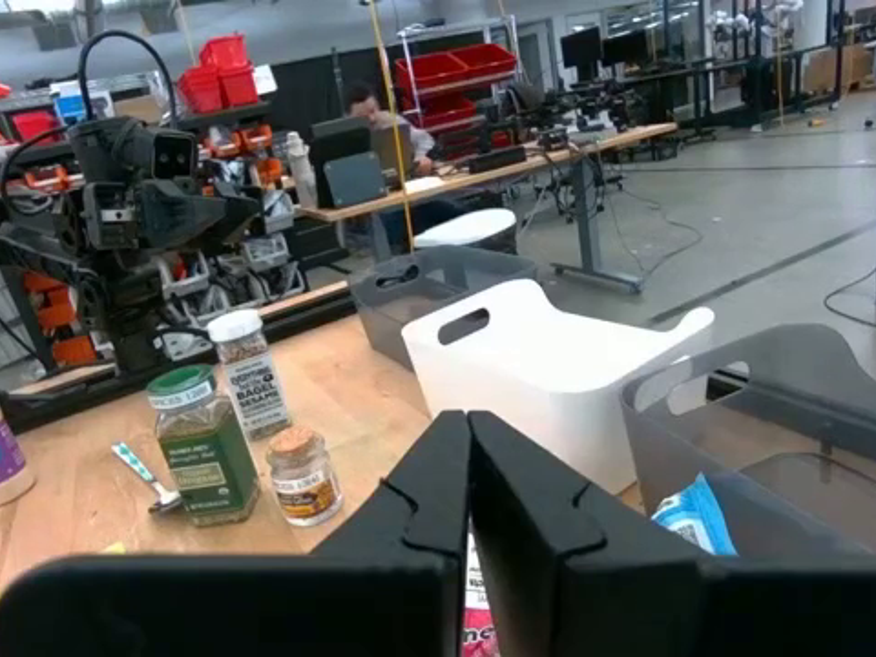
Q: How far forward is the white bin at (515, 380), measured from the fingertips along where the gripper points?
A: ~21.5 cm
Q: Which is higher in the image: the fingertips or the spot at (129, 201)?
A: The spot at (129, 201)
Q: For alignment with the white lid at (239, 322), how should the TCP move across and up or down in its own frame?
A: Left: 14.3 cm, then down: 10.1 cm
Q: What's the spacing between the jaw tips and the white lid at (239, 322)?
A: ~38.6 cm
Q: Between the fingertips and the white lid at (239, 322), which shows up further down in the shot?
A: The fingertips
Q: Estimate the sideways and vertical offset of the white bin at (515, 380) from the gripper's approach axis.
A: Right: 5.2 cm, then down: 9.1 cm
